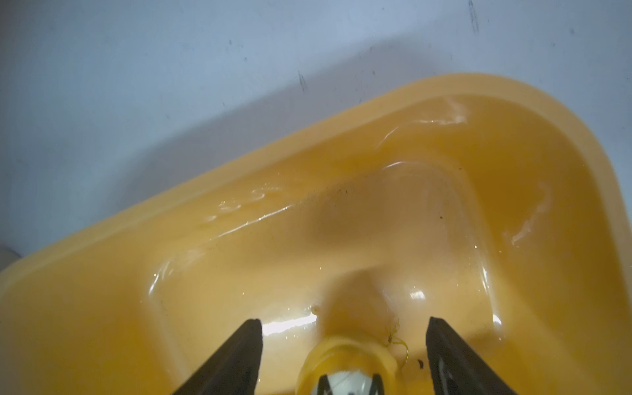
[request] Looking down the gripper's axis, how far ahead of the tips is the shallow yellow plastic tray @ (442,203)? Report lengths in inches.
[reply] 2 inches
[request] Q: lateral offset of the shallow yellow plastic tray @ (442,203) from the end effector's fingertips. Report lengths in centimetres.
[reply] 6 centimetres right
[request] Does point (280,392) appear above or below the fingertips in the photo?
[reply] below
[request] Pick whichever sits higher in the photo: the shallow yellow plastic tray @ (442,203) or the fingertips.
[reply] the shallow yellow plastic tray @ (442,203)
